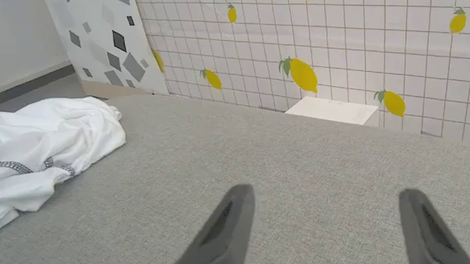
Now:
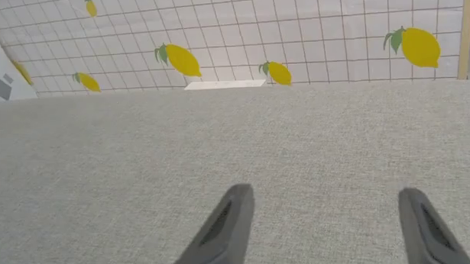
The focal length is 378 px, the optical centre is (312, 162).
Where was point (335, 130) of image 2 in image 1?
out of view
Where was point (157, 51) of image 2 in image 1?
[281, 63]
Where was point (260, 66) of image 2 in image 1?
[377, 93]
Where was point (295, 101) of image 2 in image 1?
[454, 163]
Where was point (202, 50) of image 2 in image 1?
[323, 69]
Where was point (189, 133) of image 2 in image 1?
[351, 177]
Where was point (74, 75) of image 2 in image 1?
[202, 71]
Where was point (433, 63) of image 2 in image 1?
out of view
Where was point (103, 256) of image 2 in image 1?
out of view
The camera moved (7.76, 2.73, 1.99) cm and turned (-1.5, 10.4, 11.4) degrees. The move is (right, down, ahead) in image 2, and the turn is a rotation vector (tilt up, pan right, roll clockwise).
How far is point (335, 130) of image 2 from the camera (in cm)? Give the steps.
Same point in image 1: out of view, so can't triangulate
Depth by eye: about 28.6 cm
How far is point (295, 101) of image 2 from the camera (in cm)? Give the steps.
Same point in image 1: (454, 163)
Lens distortion: small
With the camera's turn undone = (454, 163) rotated by (1.5, -10.4, -11.4) degrees = (377, 133)
Disparity in x = 377 - 295 = 82 px
Pixels from centre = 377 - 312 = 65 px
Depth = (focal length * move right - pixels from centre * move ahead) / disparity = (378 * 7.76 - 65 * 1.99) / 82 = (2933.28 - 129.35) / 82 = 2803.93 / 82 = 34.2 cm
